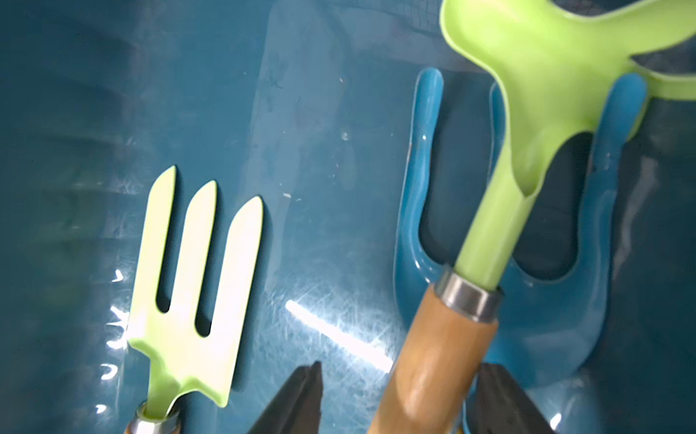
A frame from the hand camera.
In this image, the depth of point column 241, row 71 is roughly 14.5 cm.
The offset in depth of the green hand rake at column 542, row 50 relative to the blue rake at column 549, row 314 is -2.8 cm.
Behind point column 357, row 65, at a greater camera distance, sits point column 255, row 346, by 3.1 cm.
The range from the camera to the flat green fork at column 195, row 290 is 16.1 cm.
